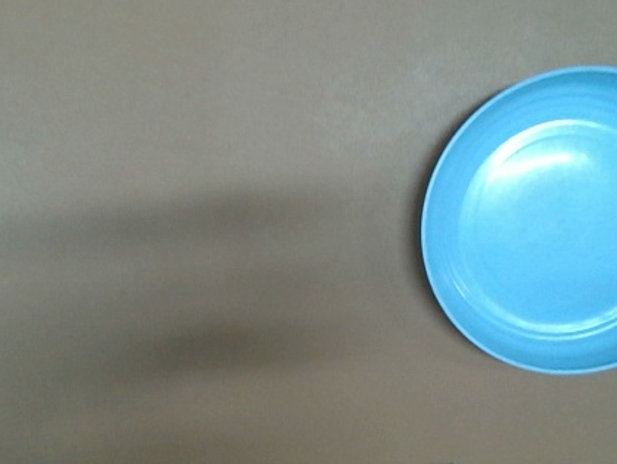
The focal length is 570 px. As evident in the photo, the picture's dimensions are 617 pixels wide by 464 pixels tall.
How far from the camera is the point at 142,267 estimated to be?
404 millimetres

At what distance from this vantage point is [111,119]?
392 millimetres

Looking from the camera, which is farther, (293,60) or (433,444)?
(433,444)

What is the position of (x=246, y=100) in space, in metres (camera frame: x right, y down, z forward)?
(-0.042, -0.088, 0.386)

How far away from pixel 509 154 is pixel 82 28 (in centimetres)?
29.7

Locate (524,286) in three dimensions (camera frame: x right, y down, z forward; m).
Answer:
(0.148, 0.037, 0.386)

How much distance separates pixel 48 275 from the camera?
0.408m

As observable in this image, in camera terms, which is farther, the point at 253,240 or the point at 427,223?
the point at 253,240

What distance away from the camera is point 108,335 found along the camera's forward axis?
0.412 metres

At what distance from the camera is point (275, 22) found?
379mm

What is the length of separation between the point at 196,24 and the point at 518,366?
0.312m

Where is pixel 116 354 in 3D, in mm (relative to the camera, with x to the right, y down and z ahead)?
(-143, 92, 414)

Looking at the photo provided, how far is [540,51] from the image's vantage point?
0.373 meters

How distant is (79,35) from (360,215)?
8.88 inches

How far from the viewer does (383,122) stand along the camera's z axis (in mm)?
383

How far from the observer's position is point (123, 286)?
0.407m

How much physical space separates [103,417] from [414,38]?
352 millimetres

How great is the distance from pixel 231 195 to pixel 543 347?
238 millimetres

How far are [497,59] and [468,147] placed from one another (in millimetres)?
62

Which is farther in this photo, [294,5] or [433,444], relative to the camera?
[433,444]

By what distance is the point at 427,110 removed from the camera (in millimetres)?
381
